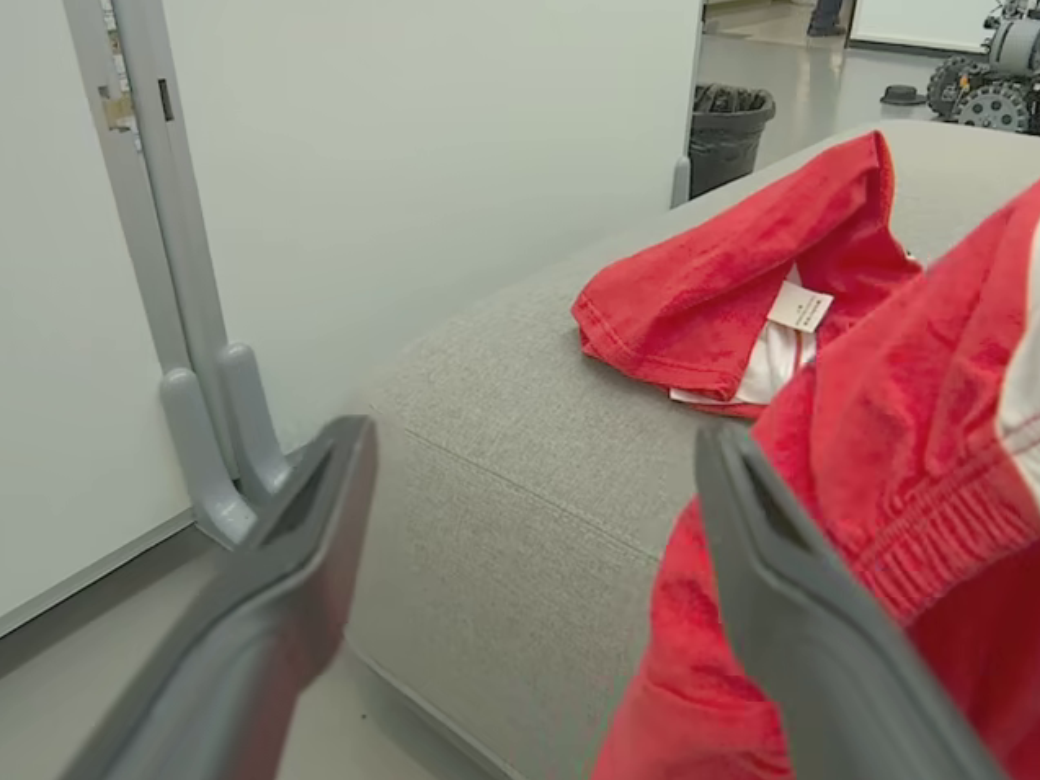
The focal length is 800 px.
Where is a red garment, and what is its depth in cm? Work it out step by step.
Location: (673, 307)
Edge pixels: (611, 364), (887, 216)
Span in the image = √((887 - 611)² + (364 - 216)²) = 313 px
Actual span ≈ 17.6 cm
Depth = focal length × actual span / span in the image = 800 × 17.6 / 313 = 45.0 cm
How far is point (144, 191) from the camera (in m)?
0.705
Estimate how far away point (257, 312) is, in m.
0.838
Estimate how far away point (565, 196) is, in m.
1.201
